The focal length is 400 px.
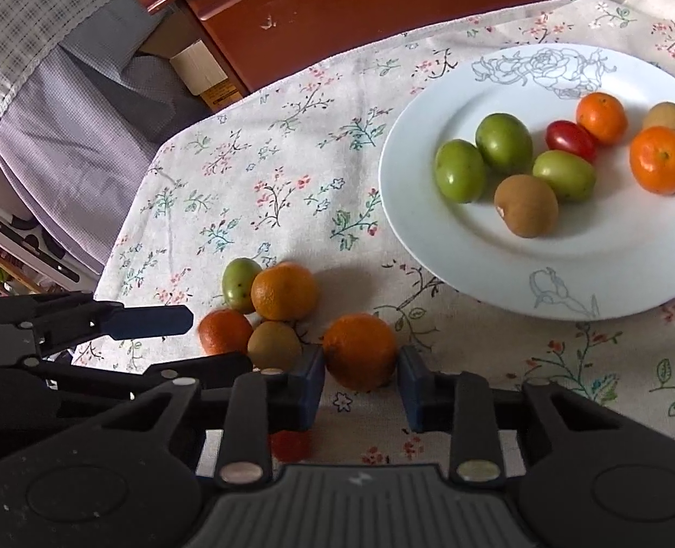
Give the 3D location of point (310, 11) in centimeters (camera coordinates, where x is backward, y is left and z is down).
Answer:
(-29.2, 2.6, -22.4)

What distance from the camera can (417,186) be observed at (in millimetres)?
207

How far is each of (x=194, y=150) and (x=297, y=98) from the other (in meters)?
0.123

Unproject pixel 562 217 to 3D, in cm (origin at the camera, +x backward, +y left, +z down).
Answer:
(-16.7, -10.5, -2.6)

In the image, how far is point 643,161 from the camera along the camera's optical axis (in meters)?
0.138

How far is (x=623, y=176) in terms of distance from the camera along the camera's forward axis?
16.0 centimetres

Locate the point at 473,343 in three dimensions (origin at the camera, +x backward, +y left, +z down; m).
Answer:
(-0.162, -0.057, 0.030)

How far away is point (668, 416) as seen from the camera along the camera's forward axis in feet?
0.350

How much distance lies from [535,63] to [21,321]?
1.134 ft

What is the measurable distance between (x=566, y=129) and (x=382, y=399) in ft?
0.518

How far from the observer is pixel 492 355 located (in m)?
0.155

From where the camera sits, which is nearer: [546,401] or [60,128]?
[546,401]

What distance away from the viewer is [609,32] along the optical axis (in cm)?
21.0

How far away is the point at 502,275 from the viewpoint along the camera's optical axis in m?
0.159

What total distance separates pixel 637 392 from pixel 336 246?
17.0 cm

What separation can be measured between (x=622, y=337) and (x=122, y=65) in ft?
1.959

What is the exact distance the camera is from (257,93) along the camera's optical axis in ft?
1.211

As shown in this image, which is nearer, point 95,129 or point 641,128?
point 641,128

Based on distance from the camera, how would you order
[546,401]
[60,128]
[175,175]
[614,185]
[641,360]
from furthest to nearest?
[60,128] > [175,175] > [614,185] > [641,360] > [546,401]

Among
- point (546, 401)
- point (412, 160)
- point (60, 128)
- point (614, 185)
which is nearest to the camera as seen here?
point (546, 401)

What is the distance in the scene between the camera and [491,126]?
7.13 inches

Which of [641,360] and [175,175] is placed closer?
[641,360]

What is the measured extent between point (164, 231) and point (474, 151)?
26.2 centimetres
